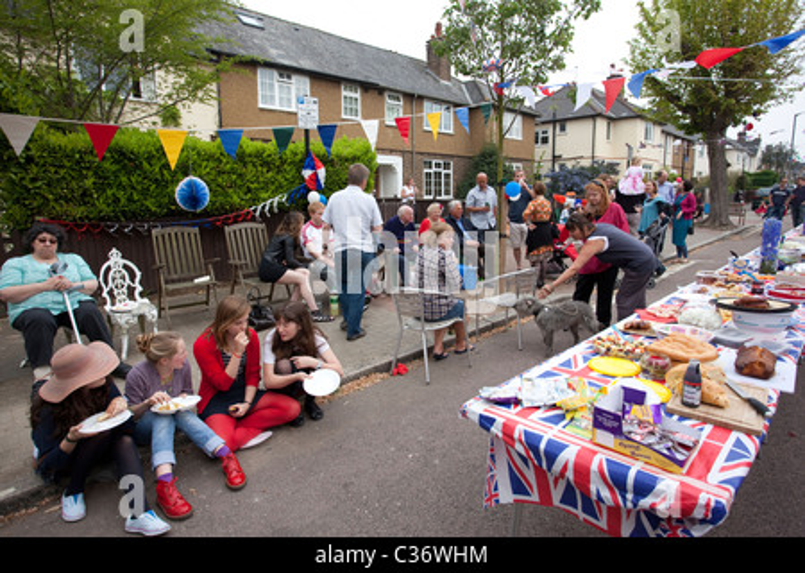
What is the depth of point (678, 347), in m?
2.33
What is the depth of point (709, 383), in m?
1.97
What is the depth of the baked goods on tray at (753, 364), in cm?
207.2
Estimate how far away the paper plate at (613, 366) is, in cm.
231.6
